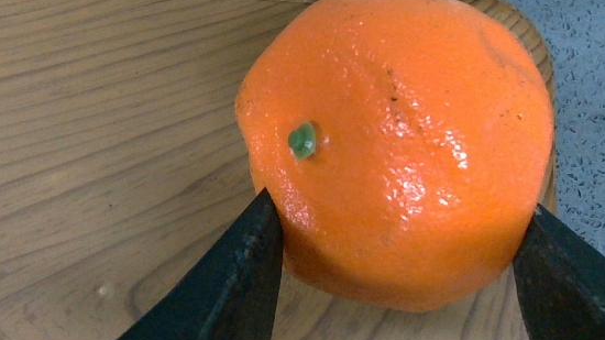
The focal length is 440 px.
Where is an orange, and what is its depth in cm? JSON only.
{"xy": [413, 102], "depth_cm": 8.0}
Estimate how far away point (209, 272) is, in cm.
7.1
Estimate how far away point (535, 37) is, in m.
0.158
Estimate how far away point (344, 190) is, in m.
0.081
